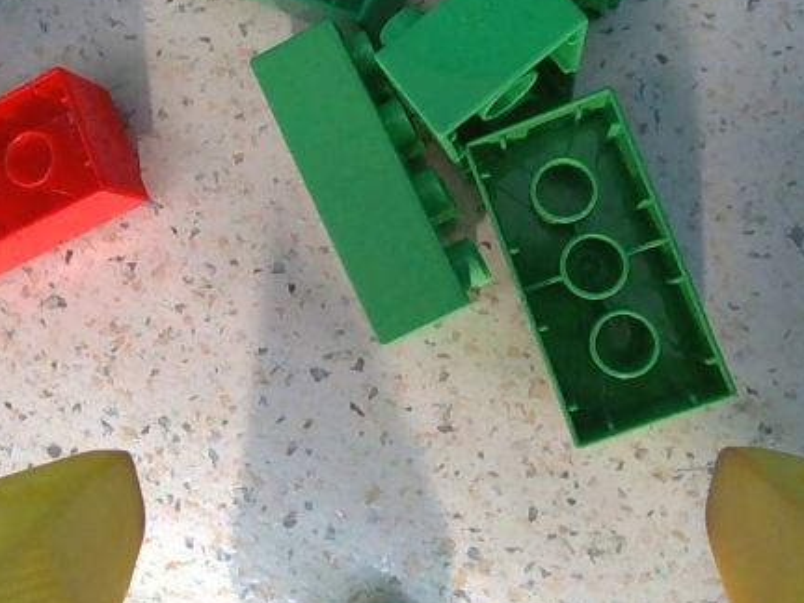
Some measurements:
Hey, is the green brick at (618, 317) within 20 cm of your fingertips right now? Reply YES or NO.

YES.

